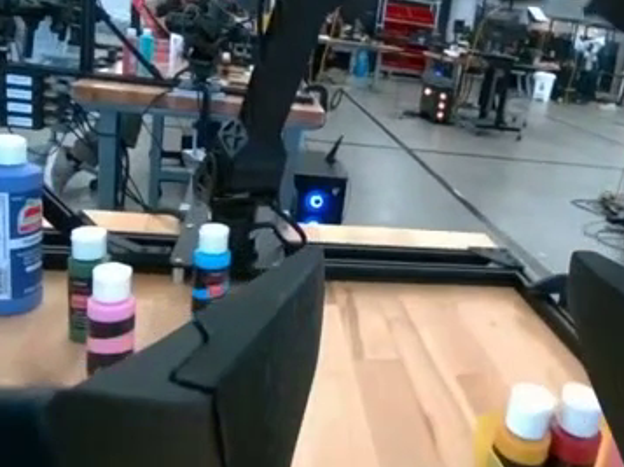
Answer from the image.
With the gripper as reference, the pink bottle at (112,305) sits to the left.
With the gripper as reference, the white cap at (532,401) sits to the right.
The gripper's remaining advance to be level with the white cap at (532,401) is 17.9 cm.
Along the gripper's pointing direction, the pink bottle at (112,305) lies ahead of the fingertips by 26.5 cm.
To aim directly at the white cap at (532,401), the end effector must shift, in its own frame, down.
